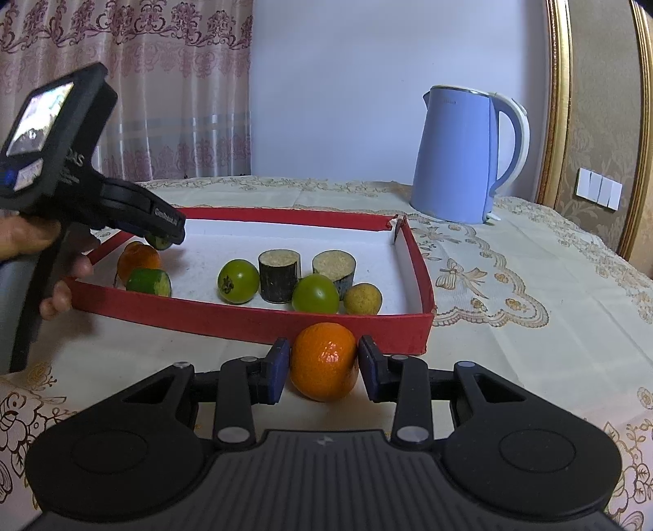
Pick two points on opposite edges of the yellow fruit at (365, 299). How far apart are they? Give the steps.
Real span ≈ 2.9 cm
Opposite edges: (343, 299), (382, 299)
Apparent span = 382 - 343 = 39 px
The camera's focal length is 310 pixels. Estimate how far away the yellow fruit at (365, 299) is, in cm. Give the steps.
Distance from the camera = focal length × real span / apparent span = 310 × 2.9 / 39 = 23.1 cm
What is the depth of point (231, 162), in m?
1.35
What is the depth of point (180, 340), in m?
0.20
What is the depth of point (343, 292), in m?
0.25
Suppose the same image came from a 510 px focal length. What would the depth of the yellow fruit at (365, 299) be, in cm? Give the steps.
Distance from the camera = focal length × real span / apparent span = 510 × 2.9 / 39 = 37.9 cm
